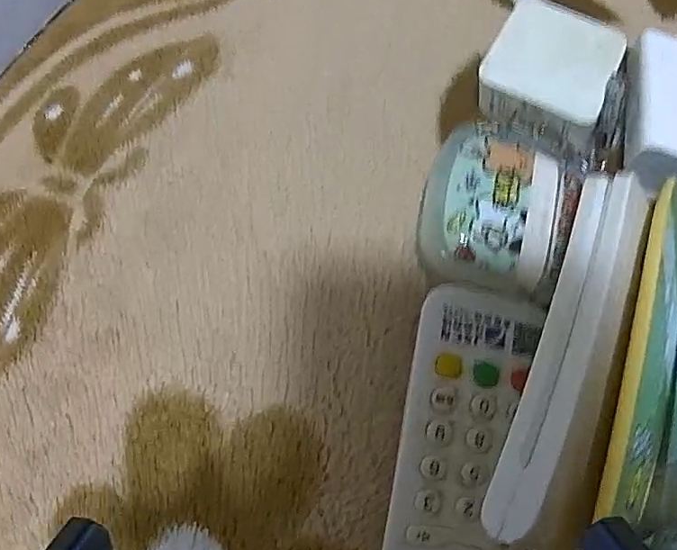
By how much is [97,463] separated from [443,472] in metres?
0.122

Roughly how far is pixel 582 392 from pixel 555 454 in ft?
0.055

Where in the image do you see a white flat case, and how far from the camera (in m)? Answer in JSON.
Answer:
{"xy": [572, 370], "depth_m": 0.127}

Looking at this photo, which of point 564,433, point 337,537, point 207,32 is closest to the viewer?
point 564,433

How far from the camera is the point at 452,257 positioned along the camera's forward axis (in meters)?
0.164

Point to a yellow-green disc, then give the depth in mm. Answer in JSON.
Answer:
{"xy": [653, 388], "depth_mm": 129}

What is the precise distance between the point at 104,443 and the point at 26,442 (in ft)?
0.125

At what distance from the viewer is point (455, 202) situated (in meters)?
0.164

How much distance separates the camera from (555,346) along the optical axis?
13.3 cm

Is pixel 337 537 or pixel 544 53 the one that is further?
pixel 544 53

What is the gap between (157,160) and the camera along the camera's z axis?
0.748 feet

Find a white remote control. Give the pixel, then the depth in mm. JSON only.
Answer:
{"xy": [446, 541], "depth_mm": 136}

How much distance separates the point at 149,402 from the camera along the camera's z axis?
0.184 m

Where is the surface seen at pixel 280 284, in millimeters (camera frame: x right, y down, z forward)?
(-20, 3, 193)

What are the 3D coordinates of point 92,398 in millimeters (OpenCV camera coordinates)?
(-93, 44, 190)

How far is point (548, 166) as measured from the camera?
0.551 feet

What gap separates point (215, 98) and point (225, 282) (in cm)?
9.3

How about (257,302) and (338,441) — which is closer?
(338,441)

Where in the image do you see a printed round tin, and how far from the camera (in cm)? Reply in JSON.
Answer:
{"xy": [491, 217], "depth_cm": 16.2}

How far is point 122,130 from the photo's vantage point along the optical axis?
0.251 m

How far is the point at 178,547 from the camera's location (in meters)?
0.161
